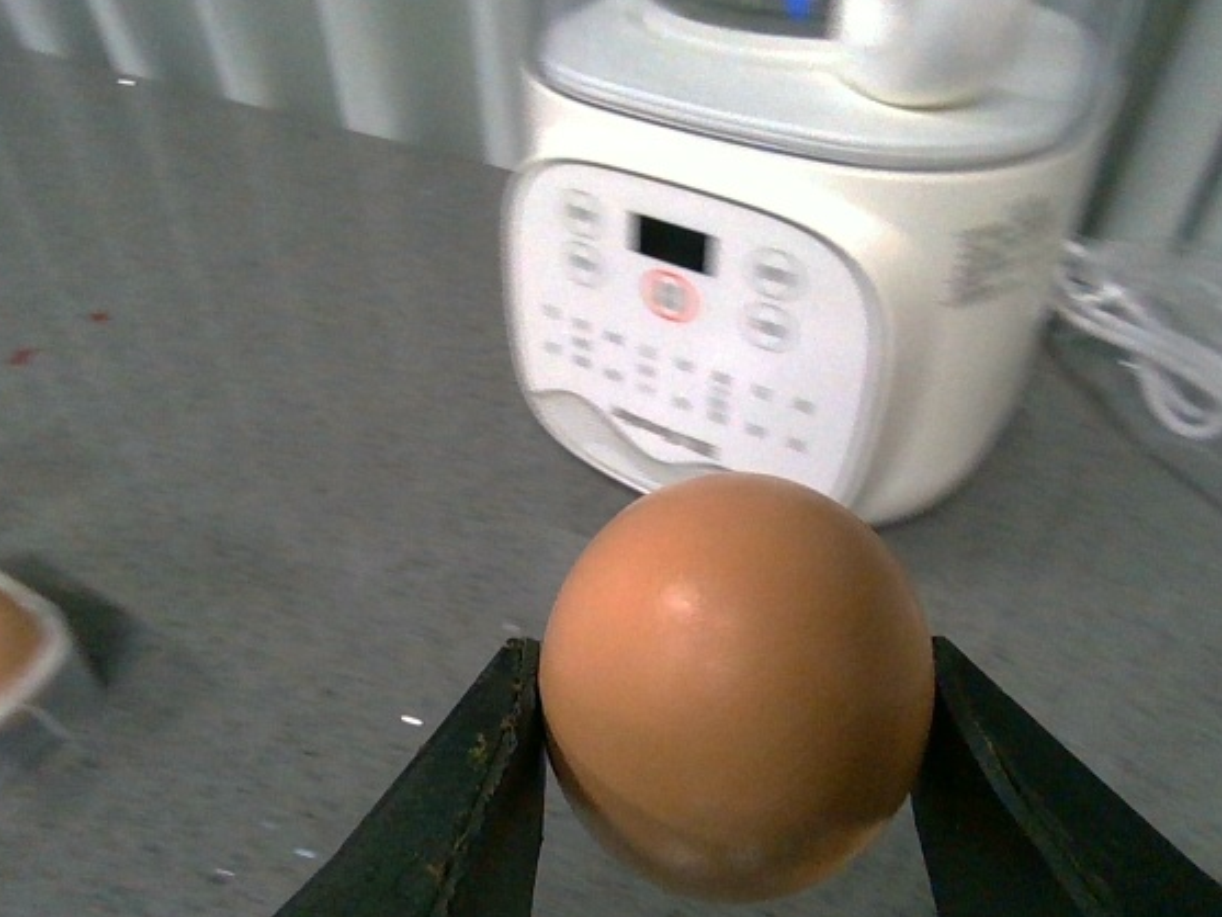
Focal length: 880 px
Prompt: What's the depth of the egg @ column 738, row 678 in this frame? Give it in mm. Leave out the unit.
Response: 77

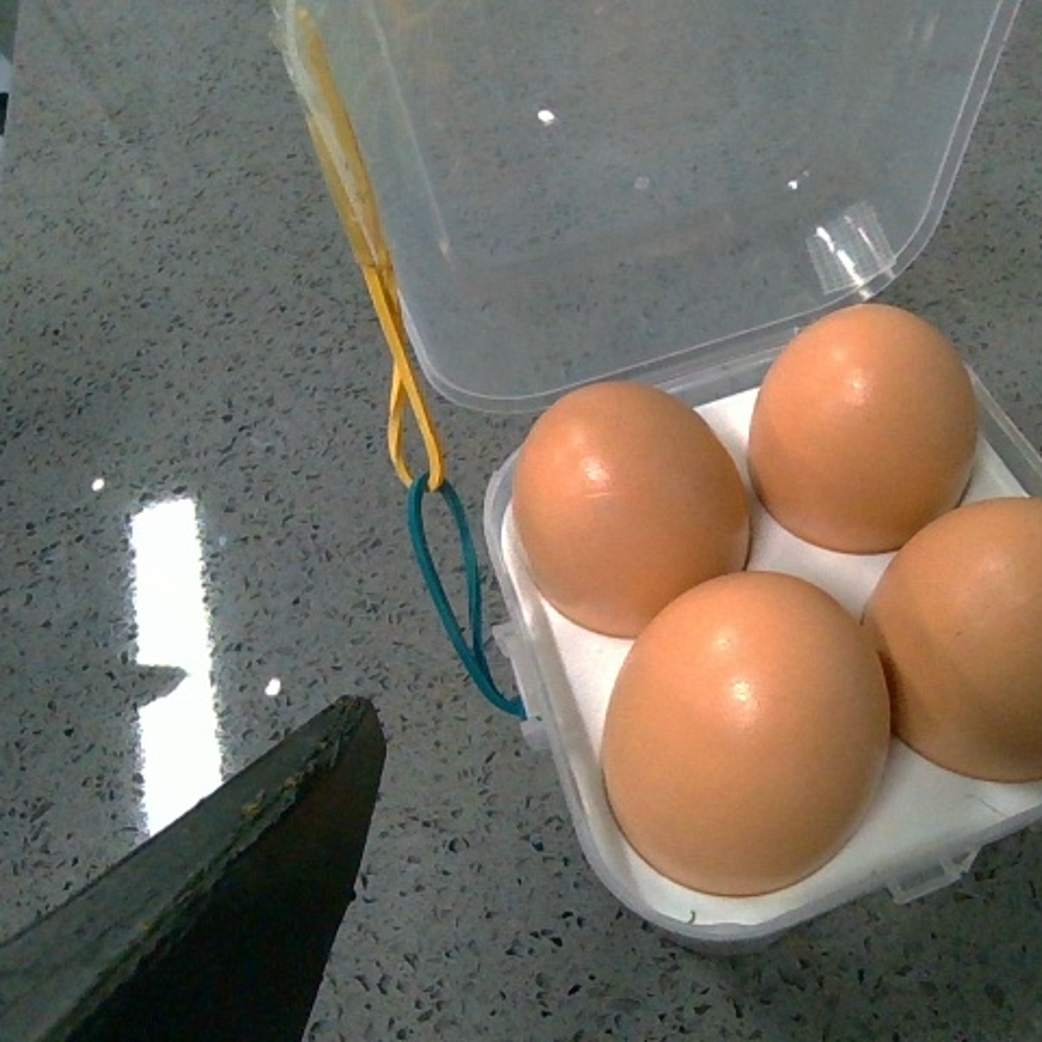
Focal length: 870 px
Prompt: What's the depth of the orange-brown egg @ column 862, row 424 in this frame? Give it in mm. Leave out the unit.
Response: 143

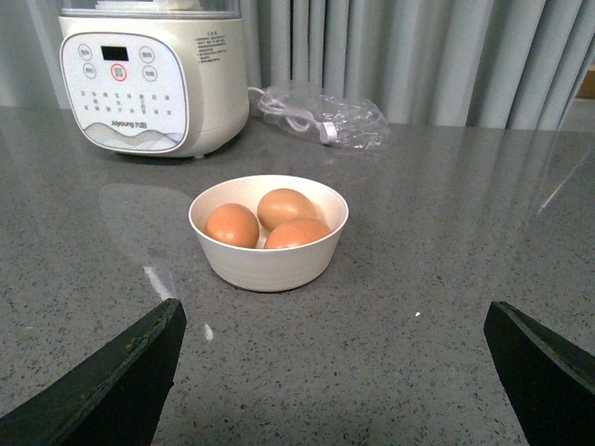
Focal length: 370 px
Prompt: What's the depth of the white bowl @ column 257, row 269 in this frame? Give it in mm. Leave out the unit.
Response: 247

